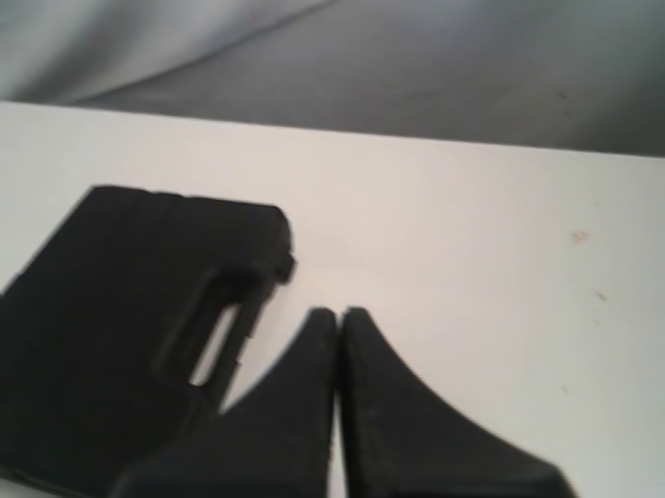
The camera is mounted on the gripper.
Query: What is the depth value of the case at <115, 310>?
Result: About 42.9 cm from the camera.
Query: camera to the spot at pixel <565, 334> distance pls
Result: That's 44.2 cm.
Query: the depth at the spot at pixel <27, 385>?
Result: 38.9 cm or so.
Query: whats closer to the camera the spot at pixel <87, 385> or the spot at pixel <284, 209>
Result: The spot at pixel <87, 385> is the nearer one.
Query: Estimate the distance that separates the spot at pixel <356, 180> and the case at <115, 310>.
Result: They're about 29.5 cm apart.
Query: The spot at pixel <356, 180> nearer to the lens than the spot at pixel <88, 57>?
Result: yes
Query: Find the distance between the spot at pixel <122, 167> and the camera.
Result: The depth is 64.7 cm.
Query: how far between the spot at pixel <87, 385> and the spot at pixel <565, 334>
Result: It's about 38.7 cm.
